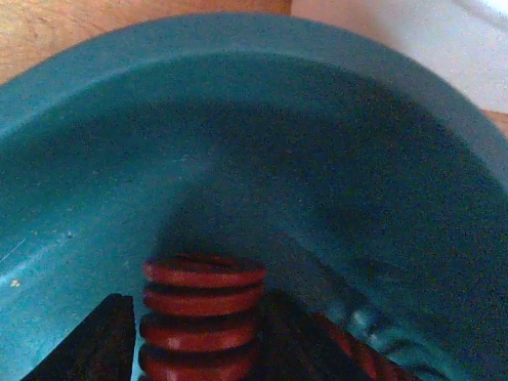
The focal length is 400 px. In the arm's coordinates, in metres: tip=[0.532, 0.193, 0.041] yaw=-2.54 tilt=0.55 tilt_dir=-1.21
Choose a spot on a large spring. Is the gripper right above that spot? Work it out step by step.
Large spring: pixel (202, 332)
Going straight down, the gripper lands at: (200, 311)
Error right in the picture ≈ -0.001 m
Error up in the picture ≈ 0.000 m
Picture right, in the arm's axes = (cos(yaw), sin(yaw)) = (cos(-2.54), sin(-2.54)) = (-0.824, -0.566)
Picture up, in the arm's axes = (-sin(yaw), cos(yaw)) = (0.566, -0.824)
Move = error right × picture right + error up × picture up = -0.001 × (-0.824, -0.566) + 0.000 × (0.566, -0.824) = (0.001, 0.001) m
Goal = tip + move = (0.532, 0.193) + (0.001, 0.001) = (0.533, 0.194) m
Distance to move = √(0.001² + 0.001²) = 0.001 m
Lined up (within 0.02 m)? 0.001 < 0.02, so yes
